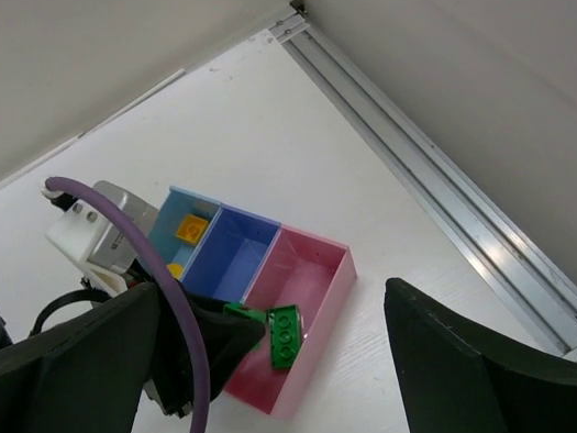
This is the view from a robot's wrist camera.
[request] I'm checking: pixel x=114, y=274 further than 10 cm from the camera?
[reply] yes
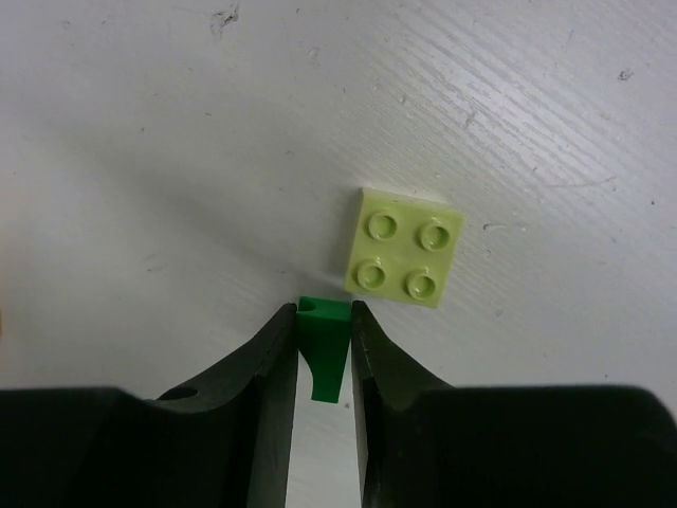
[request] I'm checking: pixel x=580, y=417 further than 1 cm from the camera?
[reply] yes
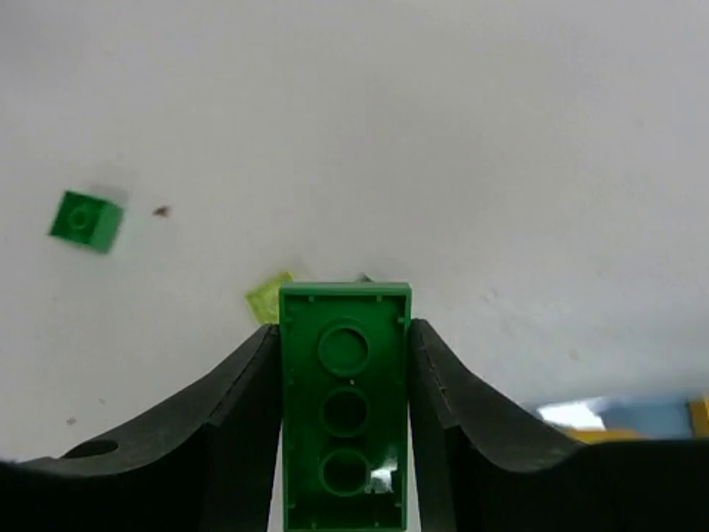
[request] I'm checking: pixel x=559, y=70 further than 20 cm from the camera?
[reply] yes
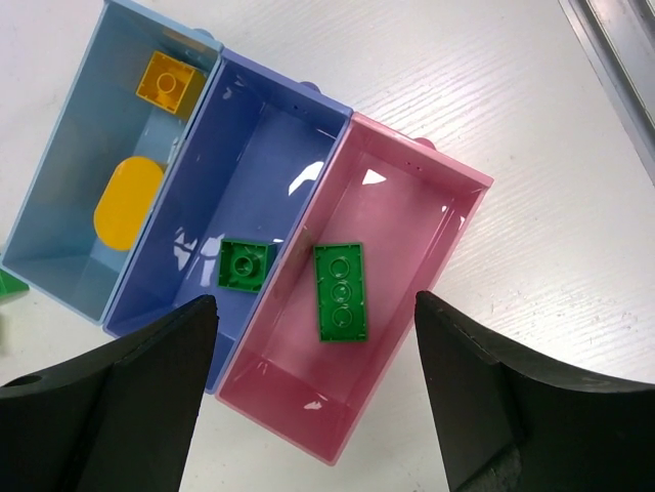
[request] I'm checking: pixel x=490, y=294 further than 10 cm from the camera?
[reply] yes
